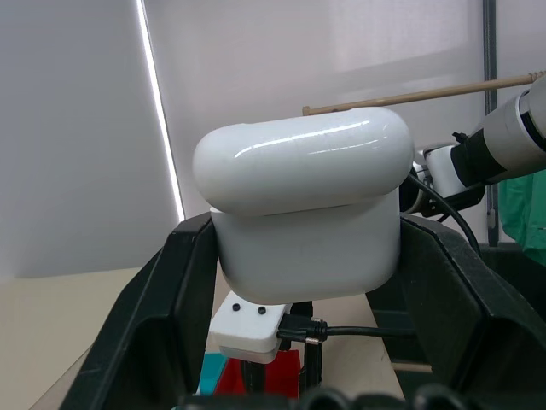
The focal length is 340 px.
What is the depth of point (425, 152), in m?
0.341
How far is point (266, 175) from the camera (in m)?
0.074
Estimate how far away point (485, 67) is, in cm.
99.5
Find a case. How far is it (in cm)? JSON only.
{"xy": [303, 214], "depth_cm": 8.6}
